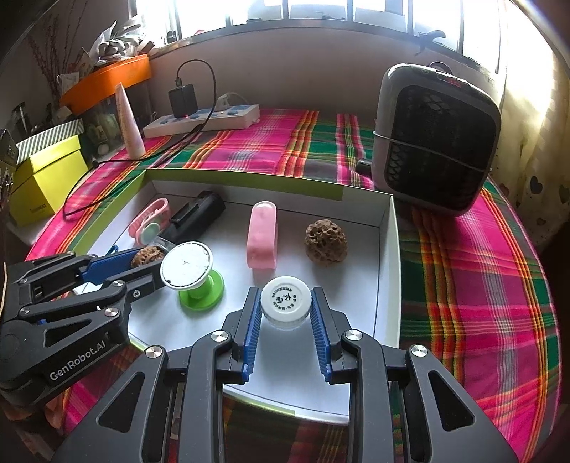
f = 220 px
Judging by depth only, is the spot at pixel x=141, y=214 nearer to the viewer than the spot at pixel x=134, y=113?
yes
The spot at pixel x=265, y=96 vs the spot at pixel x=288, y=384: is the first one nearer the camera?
no
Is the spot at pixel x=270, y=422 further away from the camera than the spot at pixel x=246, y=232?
no
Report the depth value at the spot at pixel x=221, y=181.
180 millimetres
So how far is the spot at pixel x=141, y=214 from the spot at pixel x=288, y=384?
182 millimetres
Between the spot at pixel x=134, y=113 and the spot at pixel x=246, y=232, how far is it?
536 millimetres
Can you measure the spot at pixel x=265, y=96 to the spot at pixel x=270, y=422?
553 millimetres
